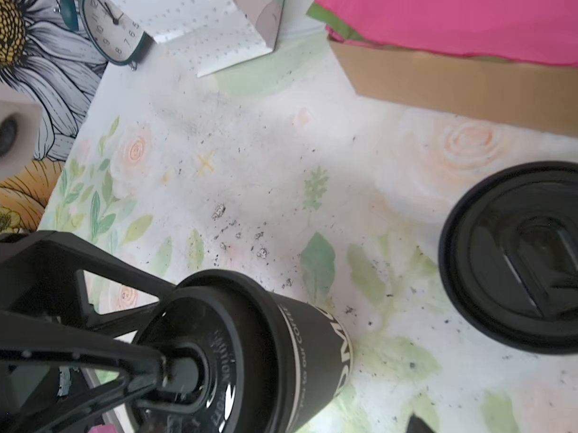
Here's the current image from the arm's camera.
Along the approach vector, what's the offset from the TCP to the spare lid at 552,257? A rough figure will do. 0.07 metres.
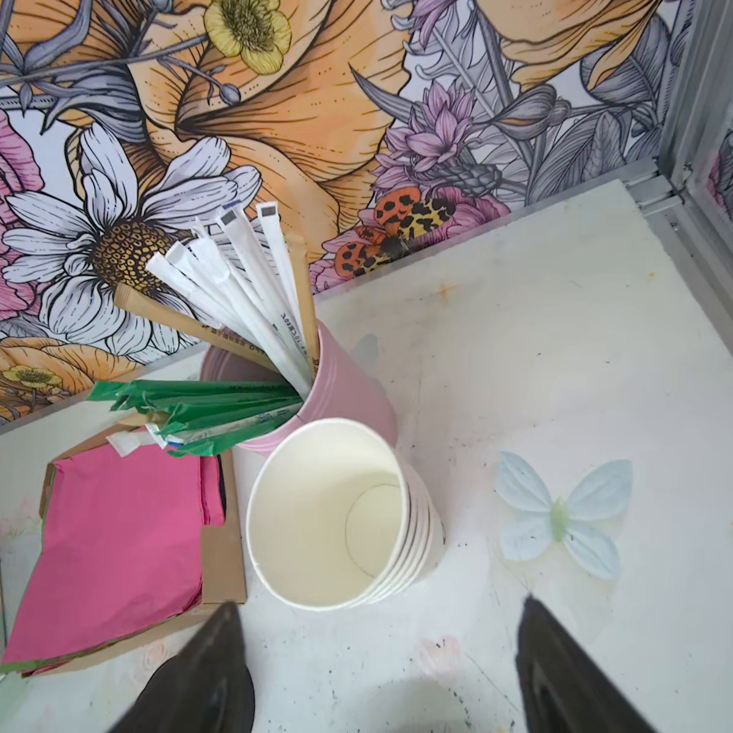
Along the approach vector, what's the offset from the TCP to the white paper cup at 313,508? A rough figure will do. 0.15 metres.
